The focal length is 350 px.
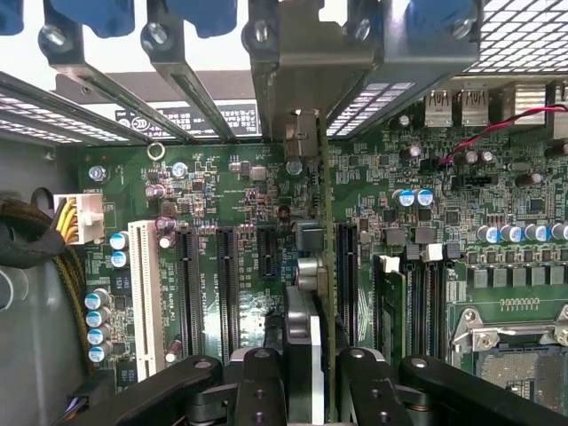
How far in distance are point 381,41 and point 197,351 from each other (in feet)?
0.55

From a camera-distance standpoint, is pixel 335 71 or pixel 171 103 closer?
pixel 335 71

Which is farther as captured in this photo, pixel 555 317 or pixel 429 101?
pixel 555 317

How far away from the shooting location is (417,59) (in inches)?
2.79

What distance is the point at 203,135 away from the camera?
6.43 inches

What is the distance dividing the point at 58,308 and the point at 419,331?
18.3 cm

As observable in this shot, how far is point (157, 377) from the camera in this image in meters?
0.09

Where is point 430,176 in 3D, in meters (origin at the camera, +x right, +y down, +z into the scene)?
(0.077, -0.021, 0.182)

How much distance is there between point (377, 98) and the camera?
0.10 meters

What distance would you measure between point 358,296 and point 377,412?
0.11m

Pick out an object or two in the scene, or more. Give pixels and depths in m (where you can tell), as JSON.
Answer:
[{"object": "motherboard", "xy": [496, 204], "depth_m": 0.184}, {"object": "gpu", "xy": [313, 266]}]

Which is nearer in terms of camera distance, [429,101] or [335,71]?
[335,71]

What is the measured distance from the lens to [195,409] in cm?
9.0

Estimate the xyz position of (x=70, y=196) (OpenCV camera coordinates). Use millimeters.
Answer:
(-95, -9, 155)

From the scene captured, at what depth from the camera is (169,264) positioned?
179 mm

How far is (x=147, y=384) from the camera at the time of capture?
8.9 centimetres

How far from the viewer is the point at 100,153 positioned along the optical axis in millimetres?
176

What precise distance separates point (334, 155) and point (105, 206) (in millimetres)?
120
